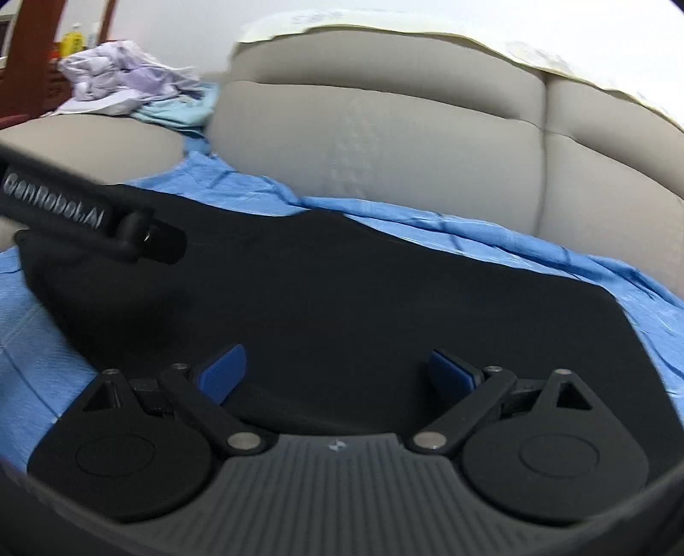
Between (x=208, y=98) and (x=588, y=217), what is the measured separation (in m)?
0.826

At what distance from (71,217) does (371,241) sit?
7.78 inches

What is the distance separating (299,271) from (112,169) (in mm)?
424

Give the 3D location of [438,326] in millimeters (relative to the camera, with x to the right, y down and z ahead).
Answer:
(54, 29, 165)

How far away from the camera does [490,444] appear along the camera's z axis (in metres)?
0.052

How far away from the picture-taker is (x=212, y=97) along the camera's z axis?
62.0 cm

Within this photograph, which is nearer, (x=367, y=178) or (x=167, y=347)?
(x=167, y=347)

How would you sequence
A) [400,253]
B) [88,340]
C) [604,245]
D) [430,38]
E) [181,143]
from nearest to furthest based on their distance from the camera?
[88,340] < [400,253] < [604,245] < [430,38] < [181,143]

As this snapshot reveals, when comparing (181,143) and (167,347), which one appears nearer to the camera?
(167,347)

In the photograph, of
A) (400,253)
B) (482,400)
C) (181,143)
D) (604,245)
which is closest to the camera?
(482,400)

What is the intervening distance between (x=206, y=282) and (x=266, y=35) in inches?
25.46

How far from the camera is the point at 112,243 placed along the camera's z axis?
0.101 metres

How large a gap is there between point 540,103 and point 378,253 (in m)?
0.545

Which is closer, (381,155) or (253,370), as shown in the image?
(253,370)

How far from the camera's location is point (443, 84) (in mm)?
487

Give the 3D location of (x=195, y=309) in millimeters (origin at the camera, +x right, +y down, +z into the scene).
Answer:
(-76, 20, 158)

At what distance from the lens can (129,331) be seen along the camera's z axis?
0.446ft

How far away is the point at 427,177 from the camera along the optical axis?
48.2cm

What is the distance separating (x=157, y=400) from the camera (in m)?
0.078

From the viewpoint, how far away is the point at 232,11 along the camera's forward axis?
0.643 m

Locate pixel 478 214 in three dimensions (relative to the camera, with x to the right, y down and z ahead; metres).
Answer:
(0.226, -0.092, 0.475)

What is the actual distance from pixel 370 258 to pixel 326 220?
0.074 metres

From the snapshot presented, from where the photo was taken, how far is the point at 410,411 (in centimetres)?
11.8
